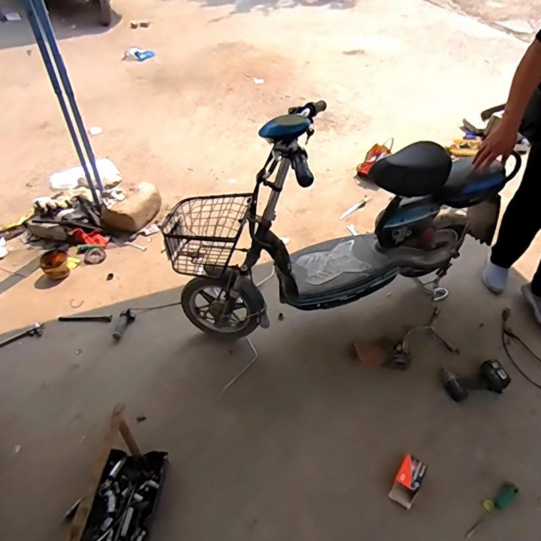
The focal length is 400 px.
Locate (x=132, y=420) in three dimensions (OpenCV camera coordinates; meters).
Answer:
(-0.482, 0.524, 1.413)

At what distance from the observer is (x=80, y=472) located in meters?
1.286

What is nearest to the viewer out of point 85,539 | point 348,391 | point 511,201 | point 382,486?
point 85,539

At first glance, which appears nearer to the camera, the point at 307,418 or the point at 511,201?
the point at 307,418

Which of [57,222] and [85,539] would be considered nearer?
[85,539]

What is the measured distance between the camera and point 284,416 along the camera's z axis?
144.7cm

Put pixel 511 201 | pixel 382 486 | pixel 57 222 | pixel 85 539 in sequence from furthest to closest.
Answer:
1. pixel 57 222
2. pixel 511 201
3. pixel 382 486
4. pixel 85 539

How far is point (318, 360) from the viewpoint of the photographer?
157.2 cm

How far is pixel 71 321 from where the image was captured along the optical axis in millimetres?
1688

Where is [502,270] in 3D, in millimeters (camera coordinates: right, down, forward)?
(1028, 1, 1794)

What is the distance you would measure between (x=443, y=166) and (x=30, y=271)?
173.9cm

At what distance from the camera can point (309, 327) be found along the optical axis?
165.4cm

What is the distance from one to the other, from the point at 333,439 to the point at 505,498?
535 mm

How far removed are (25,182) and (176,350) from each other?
148.5 centimetres

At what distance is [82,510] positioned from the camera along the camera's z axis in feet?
3.075

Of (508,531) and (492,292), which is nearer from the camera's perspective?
(508,531)

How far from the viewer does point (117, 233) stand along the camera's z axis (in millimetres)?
2011

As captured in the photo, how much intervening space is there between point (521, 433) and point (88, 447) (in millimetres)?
1456

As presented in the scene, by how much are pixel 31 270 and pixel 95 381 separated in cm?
66.3

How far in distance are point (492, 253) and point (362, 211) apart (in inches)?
26.25

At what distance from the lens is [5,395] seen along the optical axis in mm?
1454

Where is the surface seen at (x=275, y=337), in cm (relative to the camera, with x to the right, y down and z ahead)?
(2.0, 27.2, 164.6)

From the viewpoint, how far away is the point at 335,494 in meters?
1.320
